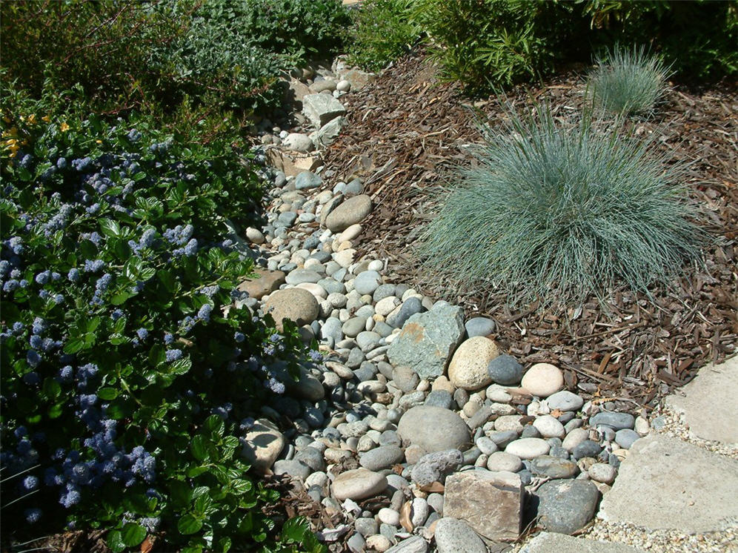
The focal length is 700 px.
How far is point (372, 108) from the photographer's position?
5703 mm

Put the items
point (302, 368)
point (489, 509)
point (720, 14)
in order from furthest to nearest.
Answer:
point (720, 14) > point (302, 368) > point (489, 509)

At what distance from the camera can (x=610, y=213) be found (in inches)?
146

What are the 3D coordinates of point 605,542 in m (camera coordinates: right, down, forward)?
(0.89, 1.00, 2.61)

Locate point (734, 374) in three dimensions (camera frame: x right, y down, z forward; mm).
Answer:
(1737, 466, 3309)

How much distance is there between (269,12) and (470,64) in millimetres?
2603

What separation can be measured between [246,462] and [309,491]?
11.2 inches

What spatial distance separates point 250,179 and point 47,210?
222 cm

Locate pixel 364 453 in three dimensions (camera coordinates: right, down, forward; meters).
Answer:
(-0.02, 0.79, 3.12)

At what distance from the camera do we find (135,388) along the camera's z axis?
7.99ft

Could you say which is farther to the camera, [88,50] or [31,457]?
[88,50]

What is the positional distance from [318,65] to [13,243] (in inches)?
187

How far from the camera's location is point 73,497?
2213 millimetres

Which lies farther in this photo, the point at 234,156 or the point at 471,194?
the point at 234,156

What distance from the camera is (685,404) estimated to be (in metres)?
3.23

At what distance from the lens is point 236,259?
9.41 ft

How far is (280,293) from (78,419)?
1780 mm

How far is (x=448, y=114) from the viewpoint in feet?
16.7

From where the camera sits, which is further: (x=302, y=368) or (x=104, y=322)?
(x=302, y=368)

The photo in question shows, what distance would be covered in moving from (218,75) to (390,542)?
441cm

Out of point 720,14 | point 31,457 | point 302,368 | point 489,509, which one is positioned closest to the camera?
point 31,457

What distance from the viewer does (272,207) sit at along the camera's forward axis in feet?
17.5

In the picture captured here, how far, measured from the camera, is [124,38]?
5.43 metres
